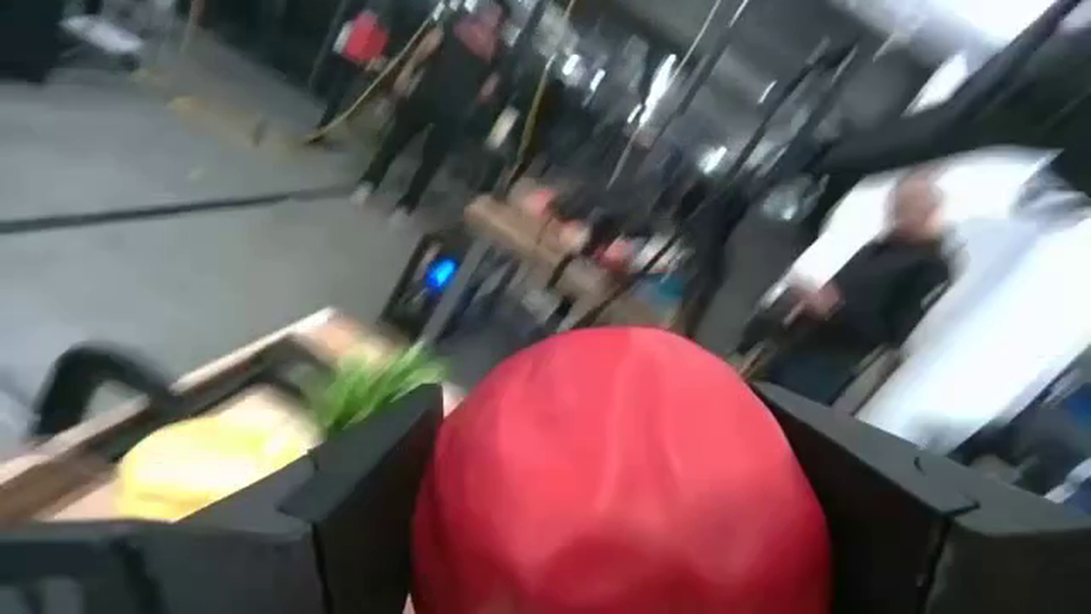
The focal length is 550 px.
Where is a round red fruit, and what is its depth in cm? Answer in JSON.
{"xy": [623, 461], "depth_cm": 7.2}
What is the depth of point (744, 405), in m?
0.084
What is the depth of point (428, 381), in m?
0.436
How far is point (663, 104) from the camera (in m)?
4.201
